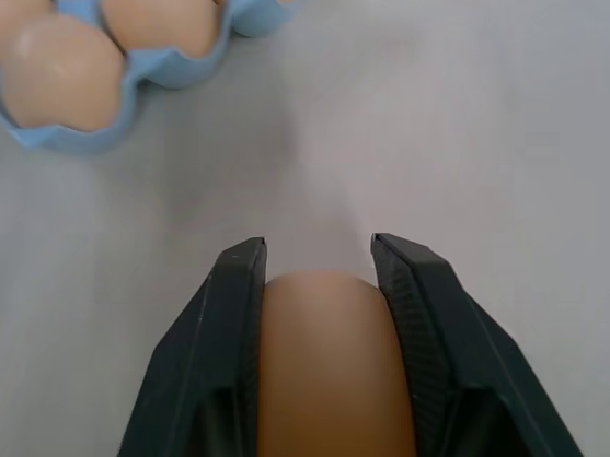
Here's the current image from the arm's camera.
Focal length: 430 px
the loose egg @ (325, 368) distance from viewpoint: 0.071 m
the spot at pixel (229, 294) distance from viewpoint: 0.069 m
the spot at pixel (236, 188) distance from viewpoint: 0.145 m
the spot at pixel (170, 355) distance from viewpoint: 0.062 m
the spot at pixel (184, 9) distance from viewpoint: 0.135 m
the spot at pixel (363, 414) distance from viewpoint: 0.068 m
